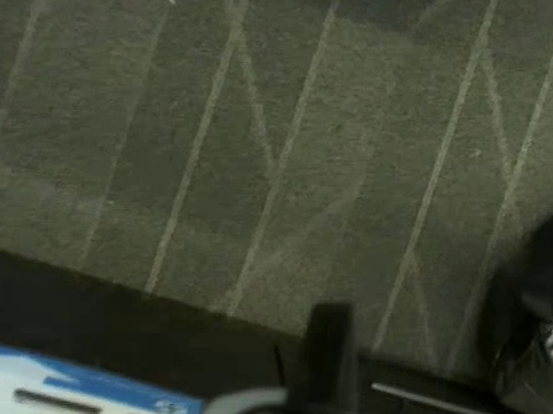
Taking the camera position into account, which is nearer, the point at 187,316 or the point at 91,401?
the point at 91,401

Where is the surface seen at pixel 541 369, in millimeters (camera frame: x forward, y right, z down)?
(998, 301, 186)

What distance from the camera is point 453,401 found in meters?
1.033

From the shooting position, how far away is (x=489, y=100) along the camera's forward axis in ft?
3.871

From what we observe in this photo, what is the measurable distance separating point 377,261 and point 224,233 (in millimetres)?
201

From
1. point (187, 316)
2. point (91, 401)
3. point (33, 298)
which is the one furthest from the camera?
point (187, 316)

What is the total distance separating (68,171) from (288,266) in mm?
293

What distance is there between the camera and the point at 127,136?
1.165m

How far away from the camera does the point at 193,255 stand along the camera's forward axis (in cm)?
118.4

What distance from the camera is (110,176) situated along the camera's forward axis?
117.0cm

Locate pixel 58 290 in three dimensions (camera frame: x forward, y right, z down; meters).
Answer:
(1.004, -0.224, 0.088)

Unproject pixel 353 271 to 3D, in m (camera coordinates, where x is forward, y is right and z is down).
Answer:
(1.194, 0.103, 0.086)

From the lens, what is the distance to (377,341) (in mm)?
1206

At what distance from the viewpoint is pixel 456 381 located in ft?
3.999

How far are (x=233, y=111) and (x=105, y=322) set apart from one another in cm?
34.4

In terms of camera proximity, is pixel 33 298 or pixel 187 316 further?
pixel 187 316

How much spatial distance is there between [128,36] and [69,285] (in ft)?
1.040

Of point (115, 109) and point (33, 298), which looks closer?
point (33, 298)

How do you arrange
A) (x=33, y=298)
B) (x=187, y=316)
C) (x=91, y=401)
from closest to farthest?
(x=91, y=401) < (x=33, y=298) < (x=187, y=316)

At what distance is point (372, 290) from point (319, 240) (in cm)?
9.7

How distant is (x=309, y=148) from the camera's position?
3.851 ft

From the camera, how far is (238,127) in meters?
1.168

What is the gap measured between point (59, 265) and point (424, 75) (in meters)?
0.517
